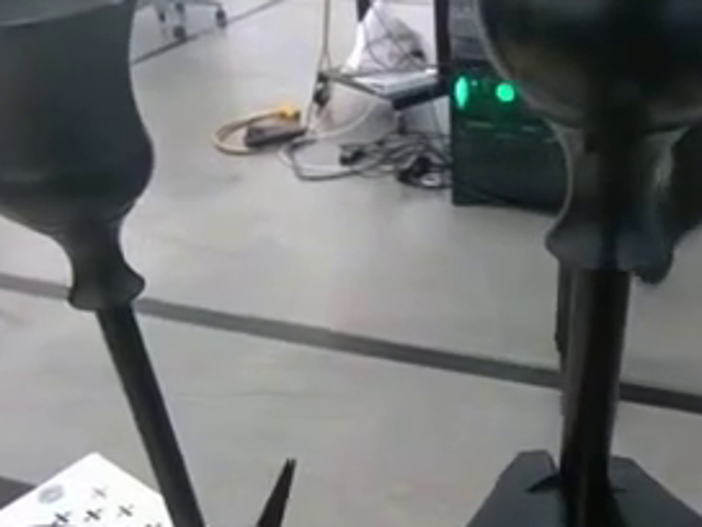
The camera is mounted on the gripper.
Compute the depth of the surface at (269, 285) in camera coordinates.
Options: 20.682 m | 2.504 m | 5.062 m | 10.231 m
2.504 m
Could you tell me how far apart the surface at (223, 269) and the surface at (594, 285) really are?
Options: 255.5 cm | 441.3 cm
255.5 cm
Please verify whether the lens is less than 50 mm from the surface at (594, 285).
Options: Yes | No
No
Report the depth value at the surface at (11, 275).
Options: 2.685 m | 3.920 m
2.685 m
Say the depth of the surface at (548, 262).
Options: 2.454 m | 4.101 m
2.454 m
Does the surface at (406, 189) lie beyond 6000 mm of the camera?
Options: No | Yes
No
